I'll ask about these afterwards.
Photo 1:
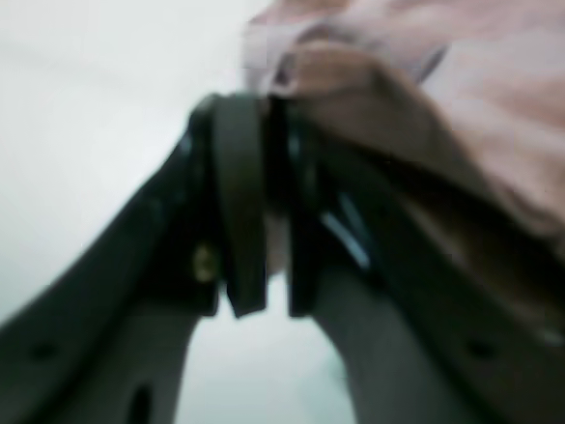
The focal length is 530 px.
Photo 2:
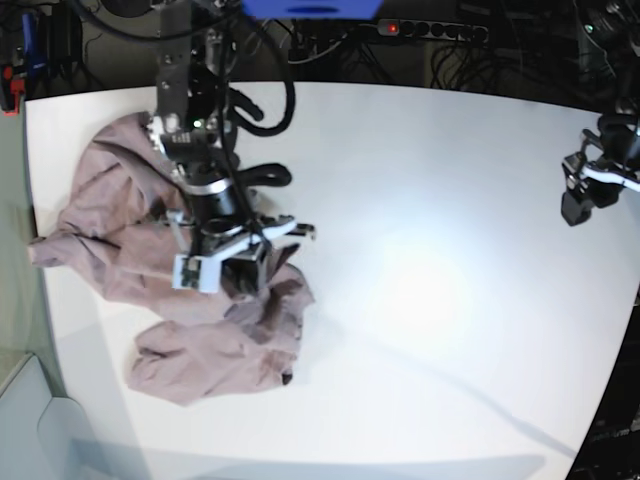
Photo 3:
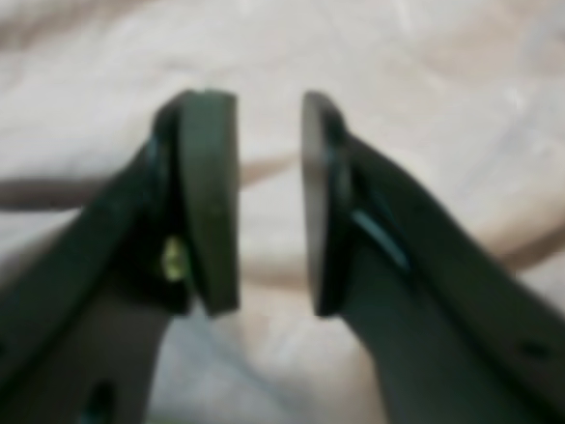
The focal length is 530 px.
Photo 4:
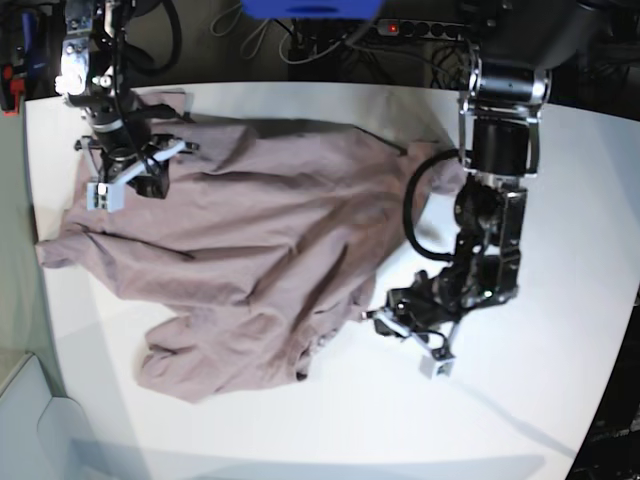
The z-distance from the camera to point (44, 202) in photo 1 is three hundred forty-four millimetres.
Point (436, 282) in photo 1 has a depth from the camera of sixty-nine millimetres.
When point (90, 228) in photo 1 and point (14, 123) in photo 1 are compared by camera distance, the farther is point (14, 123) in photo 1.
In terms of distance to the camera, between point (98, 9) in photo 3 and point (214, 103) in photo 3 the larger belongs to point (98, 9) in photo 3.
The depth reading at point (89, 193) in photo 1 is three hundred thirty-eight millimetres.
